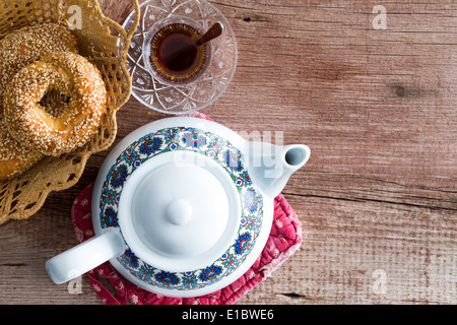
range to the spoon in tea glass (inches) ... 27.5
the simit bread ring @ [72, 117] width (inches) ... 3.6
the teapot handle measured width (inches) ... 0.8
